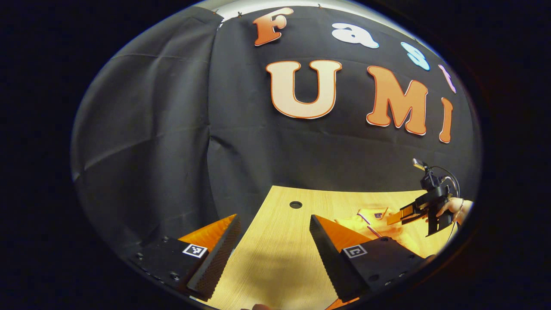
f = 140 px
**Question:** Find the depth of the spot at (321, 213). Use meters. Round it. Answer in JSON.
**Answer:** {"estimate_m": 0.52}

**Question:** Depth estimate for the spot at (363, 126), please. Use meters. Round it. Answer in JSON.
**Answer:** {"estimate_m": 0.51}

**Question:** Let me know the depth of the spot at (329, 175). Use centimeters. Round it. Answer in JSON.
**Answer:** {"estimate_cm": 67}

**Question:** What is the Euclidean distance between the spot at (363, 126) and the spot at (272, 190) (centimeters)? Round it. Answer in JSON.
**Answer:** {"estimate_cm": 58}

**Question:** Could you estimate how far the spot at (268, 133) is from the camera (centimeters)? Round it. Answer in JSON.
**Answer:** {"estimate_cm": 66}

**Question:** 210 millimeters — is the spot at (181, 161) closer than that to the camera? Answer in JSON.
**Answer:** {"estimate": false}

